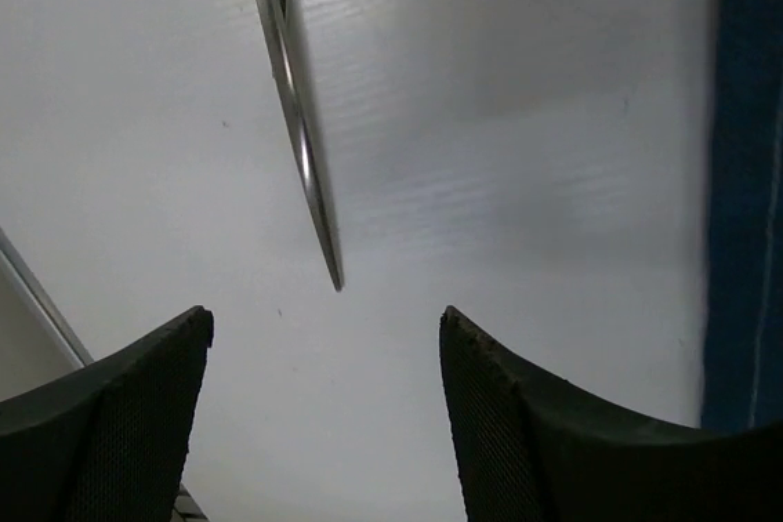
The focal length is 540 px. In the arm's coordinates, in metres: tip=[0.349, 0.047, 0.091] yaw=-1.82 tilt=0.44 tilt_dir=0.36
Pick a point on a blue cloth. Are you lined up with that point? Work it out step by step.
Blue cloth: at (746, 207)
Going straight down, the gripper lands at: (379, 203)
Gap right in the picture ≈ 0.122 m
Gap up in the picture ≈ 0.016 m
Picture right, in the arm's axes = (cos(yaw), sin(yaw)) = (cos(-1.82), sin(-1.82)) = (-0.247, -0.969)
Picture up, in the arm's axes = (-sin(yaw), cos(yaw)) = (0.969, -0.247)
Move = gap right · picture right + gap up · picture up = 0.122 · (-0.247, -0.969) + 0.016 · (0.969, -0.247) = (-0.015, -0.122) m
Target = tip + move = (0.349, 0.047) + (-0.015, -0.122) = (0.334, -0.075) m
Distance to move = √((-0.015)² + (-0.122)²) = 0.123 m
Lined up (within 0.02 m)? 0.123 ≥ 0.02, so no
